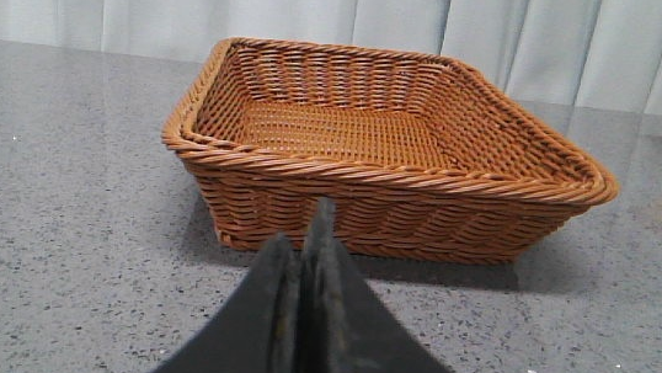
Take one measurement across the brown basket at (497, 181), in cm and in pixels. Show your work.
Real span ~ 23.8 cm
Opposite edges: (162, 139), (598, 164)
Span in pixels = sqrt((598 - 162)**2 + (164 - 139)**2) = 437 px
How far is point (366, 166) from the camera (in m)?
0.294
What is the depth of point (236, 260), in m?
0.327
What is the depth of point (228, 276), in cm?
31.2
